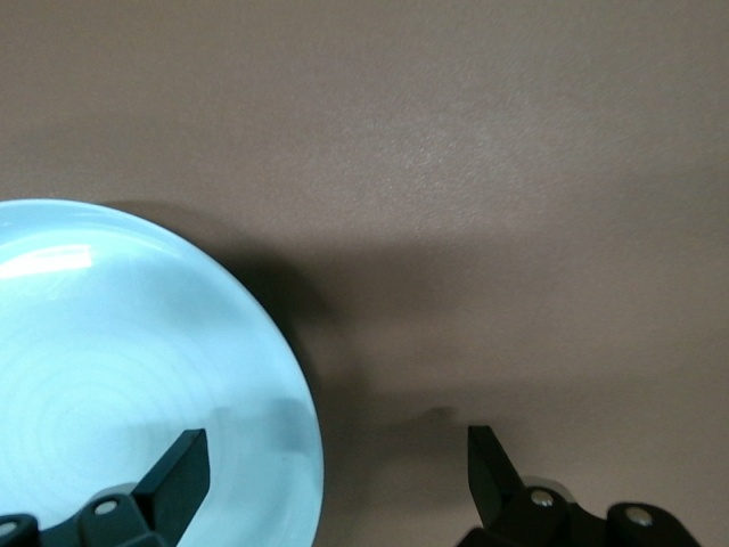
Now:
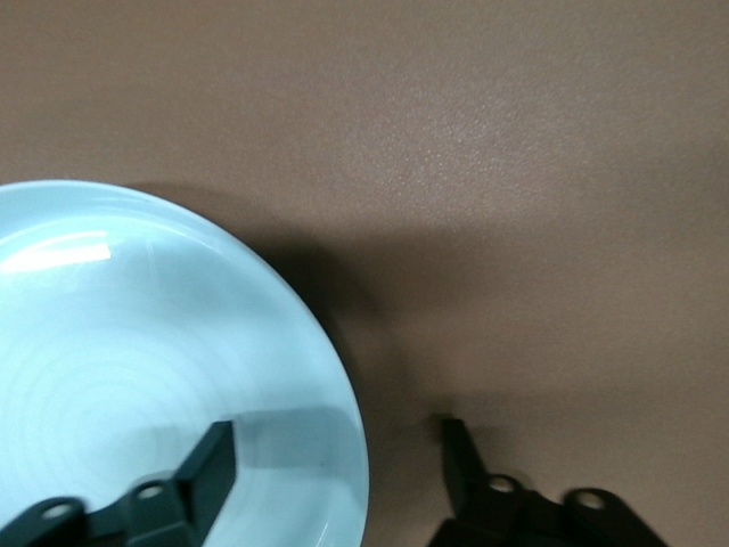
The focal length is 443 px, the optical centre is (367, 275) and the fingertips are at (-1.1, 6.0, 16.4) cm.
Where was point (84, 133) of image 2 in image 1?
[68, 155]
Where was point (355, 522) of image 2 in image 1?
[313, 505]
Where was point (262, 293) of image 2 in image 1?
[230, 302]
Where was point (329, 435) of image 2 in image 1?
[292, 432]
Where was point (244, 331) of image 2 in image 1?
[214, 336]
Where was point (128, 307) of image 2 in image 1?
[107, 314]
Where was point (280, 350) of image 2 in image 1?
[247, 354]
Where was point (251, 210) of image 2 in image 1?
[220, 226]
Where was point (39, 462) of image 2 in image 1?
[19, 459]
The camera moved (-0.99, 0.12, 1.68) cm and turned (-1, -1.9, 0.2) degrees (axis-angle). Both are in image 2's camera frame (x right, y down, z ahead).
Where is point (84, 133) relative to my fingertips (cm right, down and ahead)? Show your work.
Same point in image 1: (68, 155)
Lens distortion: small
Corrected for the turn = (68, 155) rotated by (1, 1.9, -0.2) degrees = (87, 150)
Disparity in y = 150 - 133 = 17 px
Pixels from centre = 150 - 275 = -125 px
Depth = (focal length · move down - pixels from centre · move ahead) / disparity = (443 · 0.12 - (-125) · 1.68) / 17 = (53.16 - (-210)) / 17 = 263.16 / 17 = 15.5 cm
Right of the camera = (x - centre x) · depth / focal length = (84 - 367) · 15.5 / 443 = -9.9 cm
Down from the camera = (y - centre y) · depth / focal length = (133 - 275) · 15.5 / 443 = -5.0 cm
Offset = (right, down, depth) - fingertips = (-9.9, -5.0, 15.5) - (-1.1, 6.0, 16.4) = (-8.8, -11.0, -0.9) cm
If I closed now, would that point be between the fingertips? no
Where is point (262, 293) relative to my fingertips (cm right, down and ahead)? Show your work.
Same point in image 1: (230, 302)
Lens distortion: small
Corrected for the turn = (230, 302) rotated by (1, 1.9, -0.2) degrees = (246, 294)
Disparity in x = 246 - 262 = -16 px
Pixels from centre = 246 - 367 = -121 px
Depth = (focal length · move right - pixels from centre · move ahead) / disparity = (443 · (-0.99) - (-121) · 1.68) / (-16) = (-438.57 - (-203.28)) / (-16) = -235.29 / (-16) = 14.7 cm
Right of the camera = (x - centre x) · depth / focal length = (262 - 367) · 14.7 / 443 = -3.5 cm
Down from the camera = (y - centre y) · depth / focal length = (293 - 275) · 14.7 / 443 = 0.6 cm
Offset = (right, down, depth) - fingertips = (-3.5, 0.6, 14.7) - (-1.1, 6.0, 16.4) = (-2.4, -5.4, -1.7) cm
If I closed now, would that point be between the fingertips? no
